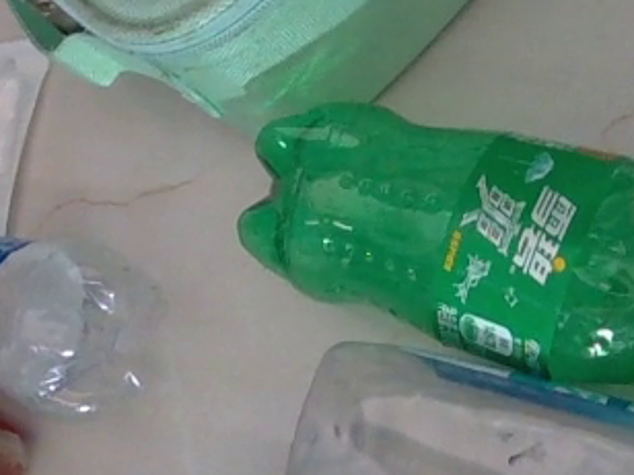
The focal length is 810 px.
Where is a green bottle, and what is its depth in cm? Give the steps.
Position in the image: (560, 262)
Edges: (549, 376), (595, 153)
Apparent span = √((595 − 549)² + (376 − 153)²) = 228 px
True span ≈ 5.5 cm
Distance = focal length × true span ÷ apparent span = 810 × 5.5 ÷ 228 = 19.5 cm
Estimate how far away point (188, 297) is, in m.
0.305
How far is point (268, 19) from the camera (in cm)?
22.9
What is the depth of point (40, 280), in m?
0.269
